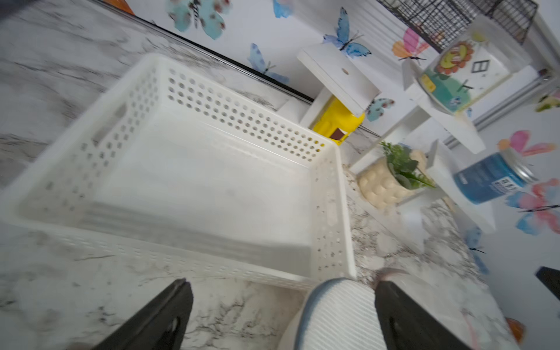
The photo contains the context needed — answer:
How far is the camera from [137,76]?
0.254m

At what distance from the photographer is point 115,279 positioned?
21.1 cm

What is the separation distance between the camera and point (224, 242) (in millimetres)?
275

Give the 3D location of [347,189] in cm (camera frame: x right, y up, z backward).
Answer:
(14.7, -2.4, -44.8)

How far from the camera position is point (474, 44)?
0.784 ft

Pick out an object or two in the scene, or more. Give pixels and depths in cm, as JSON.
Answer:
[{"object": "empty white perforated basket", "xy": [333, 193], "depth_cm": 34.2}]

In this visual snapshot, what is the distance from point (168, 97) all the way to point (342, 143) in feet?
1.339

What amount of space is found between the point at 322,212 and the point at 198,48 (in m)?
0.465

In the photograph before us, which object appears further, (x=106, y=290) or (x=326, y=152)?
(x=326, y=152)

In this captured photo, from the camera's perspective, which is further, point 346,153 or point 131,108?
point 346,153

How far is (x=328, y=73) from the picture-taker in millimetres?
331

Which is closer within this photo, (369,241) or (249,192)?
(249,192)

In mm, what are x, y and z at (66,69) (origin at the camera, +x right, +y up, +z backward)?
(-331, 156, -300)

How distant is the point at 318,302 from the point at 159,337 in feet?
0.512

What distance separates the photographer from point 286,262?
0.302m

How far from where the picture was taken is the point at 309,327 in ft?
0.582

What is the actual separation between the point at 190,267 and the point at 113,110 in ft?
0.646

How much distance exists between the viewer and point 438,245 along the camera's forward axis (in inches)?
20.48
